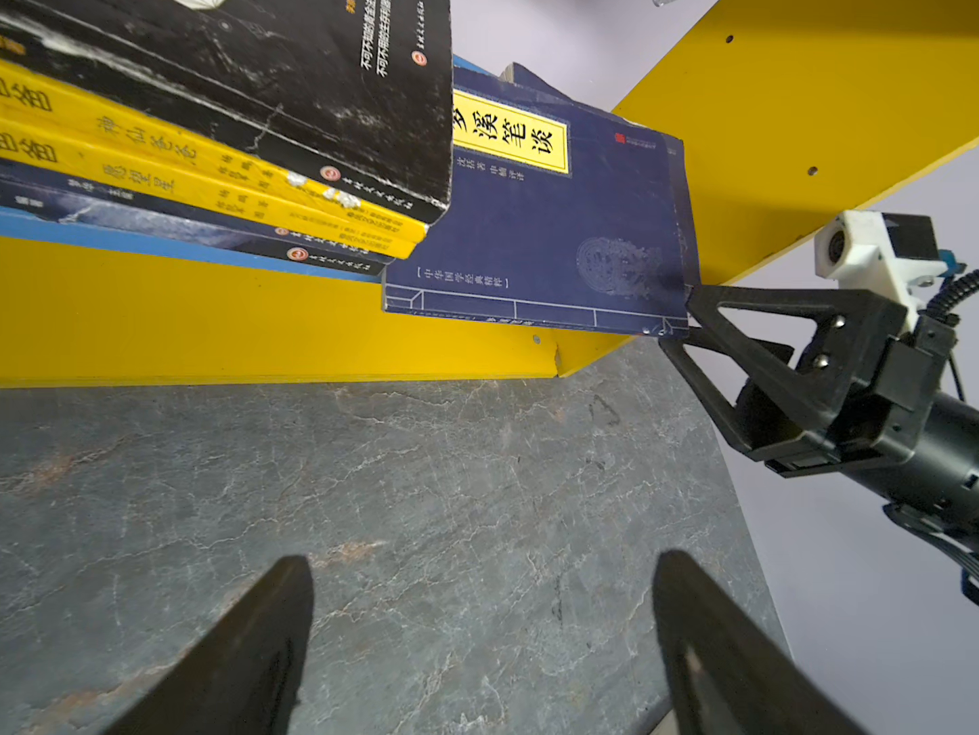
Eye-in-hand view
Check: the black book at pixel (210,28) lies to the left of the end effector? Yes.
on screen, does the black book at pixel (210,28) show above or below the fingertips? Above.
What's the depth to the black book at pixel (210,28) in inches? 5.2 inches.
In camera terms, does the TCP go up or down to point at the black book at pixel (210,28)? Up.
